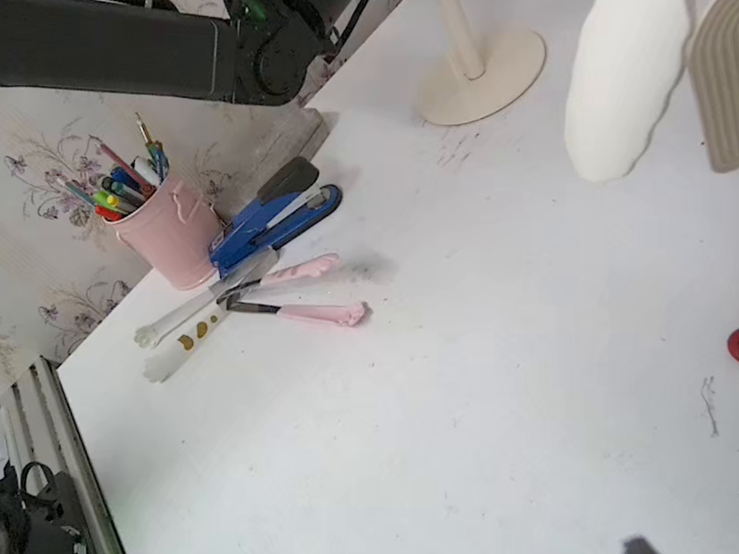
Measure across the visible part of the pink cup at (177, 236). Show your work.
True span ≈ 8.6 cm
Edge pixels: (148, 261), (212, 208)
Span in pixels = √((212 − 148)² + (261 − 208)²) = 83 px
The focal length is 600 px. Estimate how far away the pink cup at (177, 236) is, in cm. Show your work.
Depth = focal length × true span / span in pixels = 600 × 8.6 / 83 = 62.2 cm
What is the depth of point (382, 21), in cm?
88.4
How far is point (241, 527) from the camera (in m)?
0.456
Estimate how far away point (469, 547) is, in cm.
36.2
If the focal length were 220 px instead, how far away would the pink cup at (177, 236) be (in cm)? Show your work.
Depth = focal length × true span / span in pixels = 220 × 8.6 / 83 = 22.8 cm
